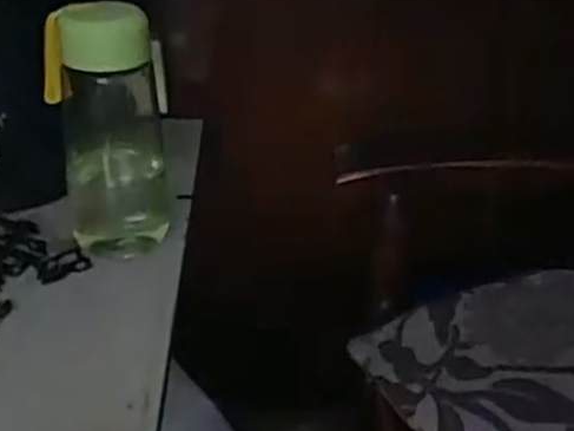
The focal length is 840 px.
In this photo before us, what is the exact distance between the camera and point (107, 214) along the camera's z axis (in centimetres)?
68.7

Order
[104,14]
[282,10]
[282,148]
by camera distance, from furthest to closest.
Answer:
[282,148] > [282,10] > [104,14]

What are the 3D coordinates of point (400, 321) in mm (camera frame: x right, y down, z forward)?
(113, 106, 836)

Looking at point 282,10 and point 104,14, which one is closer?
point 104,14

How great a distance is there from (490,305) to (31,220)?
449 millimetres

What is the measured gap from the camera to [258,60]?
1.000m

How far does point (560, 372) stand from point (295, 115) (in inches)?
19.88

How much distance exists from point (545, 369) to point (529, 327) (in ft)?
0.195

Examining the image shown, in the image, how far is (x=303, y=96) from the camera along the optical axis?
1079 millimetres

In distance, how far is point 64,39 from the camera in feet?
1.941

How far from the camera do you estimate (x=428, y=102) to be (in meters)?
1.148

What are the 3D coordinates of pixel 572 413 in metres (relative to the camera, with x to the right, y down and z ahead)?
(0.246, 0.171, 0.720)

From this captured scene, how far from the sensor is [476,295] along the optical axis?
86.4 centimetres

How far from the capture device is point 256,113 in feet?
3.585

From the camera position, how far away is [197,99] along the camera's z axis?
1054mm

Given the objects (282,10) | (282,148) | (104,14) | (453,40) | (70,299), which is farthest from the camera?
(282,148)

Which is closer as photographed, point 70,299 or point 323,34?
point 70,299

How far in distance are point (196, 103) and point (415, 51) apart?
0.283 metres

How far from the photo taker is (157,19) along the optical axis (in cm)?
90.5

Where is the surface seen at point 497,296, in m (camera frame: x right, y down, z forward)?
(0.217, 0.084, 0.857)

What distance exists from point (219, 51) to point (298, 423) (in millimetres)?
514

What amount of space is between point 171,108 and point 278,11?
0.217 metres

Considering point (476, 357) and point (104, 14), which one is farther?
point (476, 357)
